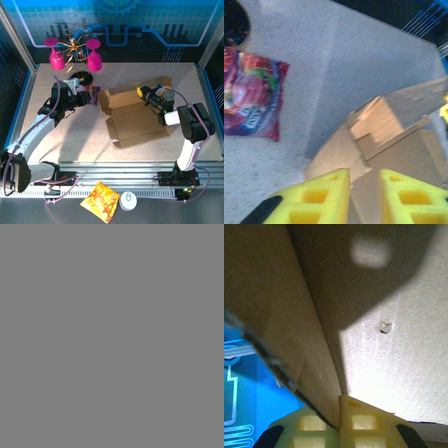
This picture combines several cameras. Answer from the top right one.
Which side would I find the purple packet located at (244, 98) on relative to my fingers, left or right? Answer in a sentence.
Answer:
For the purple packet located at (244, 98), it's left.
How far must the end effector move forward until its tips are level with the purple packet located at (244, 98)? Give it in metres. Tell me briefly.
Answer:
The purple packet located at (244, 98): 0.142 m.
